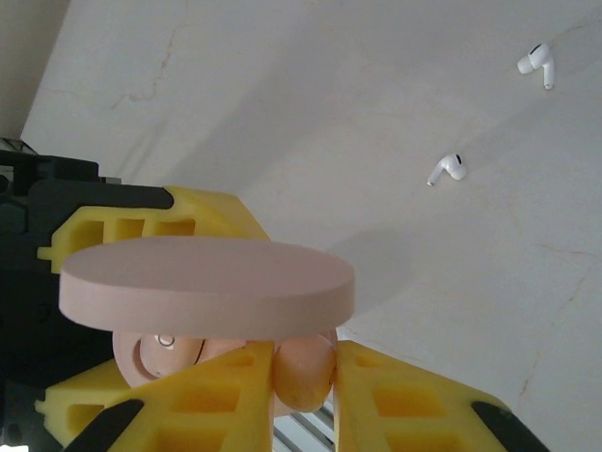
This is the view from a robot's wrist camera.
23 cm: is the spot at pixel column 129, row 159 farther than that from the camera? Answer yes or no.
Yes
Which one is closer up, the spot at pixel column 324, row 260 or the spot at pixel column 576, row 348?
The spot at pixel column 324, row 260
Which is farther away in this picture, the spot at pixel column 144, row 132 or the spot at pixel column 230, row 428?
The spot at pixel column 144, row 132
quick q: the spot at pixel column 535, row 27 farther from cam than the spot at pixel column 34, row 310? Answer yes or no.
Yes
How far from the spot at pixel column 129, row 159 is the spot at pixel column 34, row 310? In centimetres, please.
About 37.5 cm
